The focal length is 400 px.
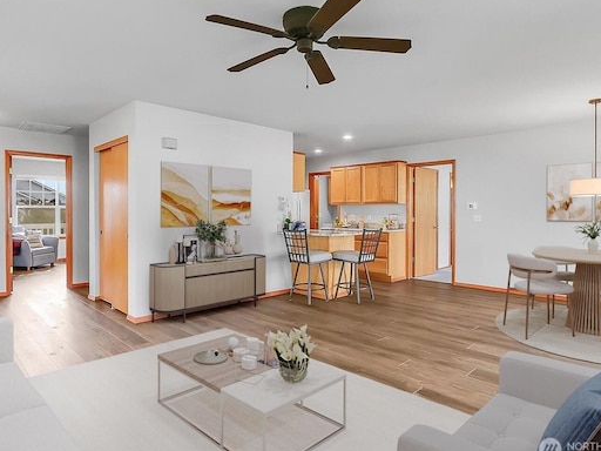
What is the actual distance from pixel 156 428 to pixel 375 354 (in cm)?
199

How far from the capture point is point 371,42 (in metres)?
2.34

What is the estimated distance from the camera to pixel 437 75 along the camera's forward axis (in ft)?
12.3

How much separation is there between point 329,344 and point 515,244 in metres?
4.10

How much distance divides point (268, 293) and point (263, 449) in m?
4.10

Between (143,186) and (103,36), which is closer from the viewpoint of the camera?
(103,36)

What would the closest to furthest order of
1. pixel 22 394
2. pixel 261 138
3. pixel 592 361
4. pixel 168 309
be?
pixel 22 394 → pixel 592 361 → pixel 168 309 → pixel 261 138

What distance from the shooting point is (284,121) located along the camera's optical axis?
5.53 meters

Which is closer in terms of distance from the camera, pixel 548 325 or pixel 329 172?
pixel 548 325

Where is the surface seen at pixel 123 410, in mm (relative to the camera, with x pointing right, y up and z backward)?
(-1139, -1188, -2516)

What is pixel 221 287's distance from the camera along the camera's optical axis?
195 inches

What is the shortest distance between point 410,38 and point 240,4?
1288 mm

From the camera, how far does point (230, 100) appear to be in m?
4.44

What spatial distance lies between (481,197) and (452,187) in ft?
1.83

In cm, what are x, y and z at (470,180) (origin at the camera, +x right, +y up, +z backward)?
(283, 76, -689)

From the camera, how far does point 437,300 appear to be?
19.4 feet

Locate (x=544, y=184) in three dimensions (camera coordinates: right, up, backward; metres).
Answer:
(3.59, 0.61, -6.16)

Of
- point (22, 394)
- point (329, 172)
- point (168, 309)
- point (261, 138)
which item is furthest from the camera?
point (329, 172)

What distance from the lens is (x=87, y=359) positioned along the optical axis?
3.32 meters

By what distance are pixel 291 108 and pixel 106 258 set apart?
10.5ft

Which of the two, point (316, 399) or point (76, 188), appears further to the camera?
point (76, 188)

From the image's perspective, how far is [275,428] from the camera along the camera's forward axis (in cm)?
240

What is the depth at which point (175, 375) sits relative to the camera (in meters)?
3.07
